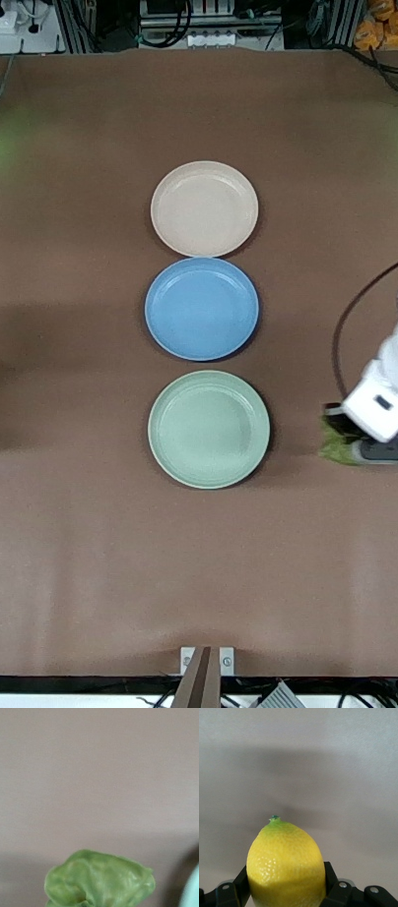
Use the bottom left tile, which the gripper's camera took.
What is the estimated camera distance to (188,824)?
29.4 cm

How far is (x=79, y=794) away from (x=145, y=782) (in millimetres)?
72

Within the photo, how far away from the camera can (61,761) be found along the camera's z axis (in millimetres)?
285

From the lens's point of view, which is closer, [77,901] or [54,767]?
[77,901]

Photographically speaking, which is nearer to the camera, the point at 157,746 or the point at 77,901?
the point at 77,901

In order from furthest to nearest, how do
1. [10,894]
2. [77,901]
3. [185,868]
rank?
[185,868], [10,894], [77,901]

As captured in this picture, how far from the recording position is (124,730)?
0.971 ft

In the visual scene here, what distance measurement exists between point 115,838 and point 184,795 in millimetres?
90

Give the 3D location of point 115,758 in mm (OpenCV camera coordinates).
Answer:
(17, -51, 292)

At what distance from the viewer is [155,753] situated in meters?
0.298

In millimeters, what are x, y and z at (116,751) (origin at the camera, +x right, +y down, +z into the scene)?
(18, -59, 293)

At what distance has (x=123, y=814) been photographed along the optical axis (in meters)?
0.287

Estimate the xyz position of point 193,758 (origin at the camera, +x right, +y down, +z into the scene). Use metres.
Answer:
(0.104, -0.054, 0.302)

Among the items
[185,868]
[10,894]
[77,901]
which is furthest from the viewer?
[185,868]

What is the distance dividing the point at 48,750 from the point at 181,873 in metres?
0.192

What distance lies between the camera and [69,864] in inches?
5.93

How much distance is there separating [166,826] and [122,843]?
0.051 meters

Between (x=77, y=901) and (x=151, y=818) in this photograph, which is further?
(x=151, y=818)

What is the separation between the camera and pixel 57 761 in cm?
28.5

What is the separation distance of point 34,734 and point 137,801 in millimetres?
126

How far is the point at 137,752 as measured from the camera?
0.295 metres

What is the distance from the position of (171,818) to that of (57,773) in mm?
130

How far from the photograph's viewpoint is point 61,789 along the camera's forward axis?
0.926 feet
